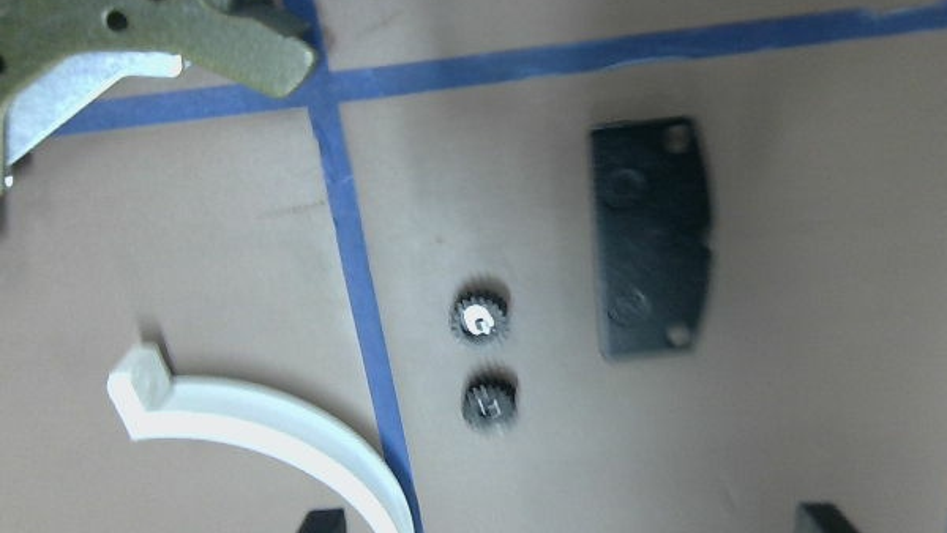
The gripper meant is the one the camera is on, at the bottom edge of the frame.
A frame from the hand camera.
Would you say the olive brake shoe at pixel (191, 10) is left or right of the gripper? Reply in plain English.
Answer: Relative to the gripper, the olive brake shoe at pixel (191, 10) is on the left.
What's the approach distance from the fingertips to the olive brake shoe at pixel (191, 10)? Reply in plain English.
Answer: The axial distance from the jaws to the olive brake shoe at pixel (191, 10) is 0.055 meters.
